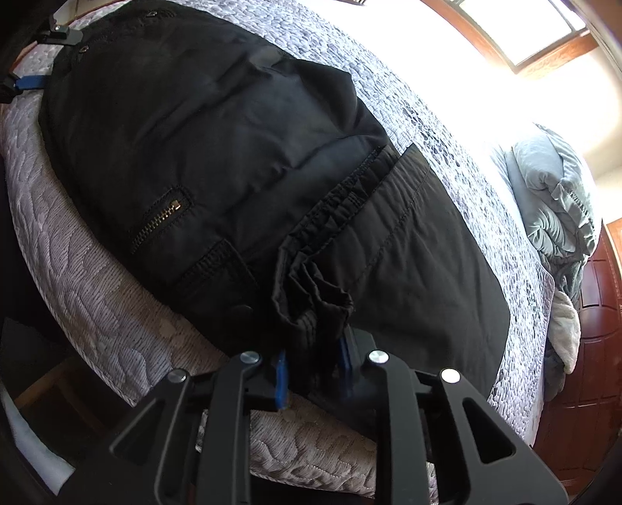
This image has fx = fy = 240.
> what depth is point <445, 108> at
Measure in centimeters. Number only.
60.8
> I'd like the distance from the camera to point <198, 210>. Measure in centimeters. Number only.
11.2
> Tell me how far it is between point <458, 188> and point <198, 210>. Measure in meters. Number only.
0.425
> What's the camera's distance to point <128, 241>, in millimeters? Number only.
98
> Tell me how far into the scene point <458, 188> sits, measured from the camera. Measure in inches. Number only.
14.4
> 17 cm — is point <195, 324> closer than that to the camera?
Yes.
